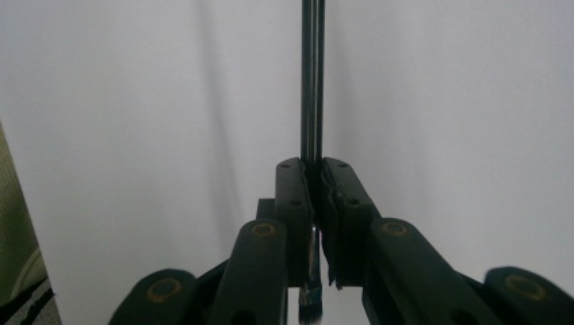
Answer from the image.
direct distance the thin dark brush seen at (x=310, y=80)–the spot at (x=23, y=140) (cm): 17.9
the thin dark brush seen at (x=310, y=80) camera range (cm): 7.9
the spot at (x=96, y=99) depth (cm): 17.0
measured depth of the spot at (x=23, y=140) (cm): 16.7
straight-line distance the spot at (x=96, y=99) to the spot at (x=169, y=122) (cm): 4.3
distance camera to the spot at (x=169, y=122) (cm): 17.6
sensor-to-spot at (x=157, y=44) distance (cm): 17.1
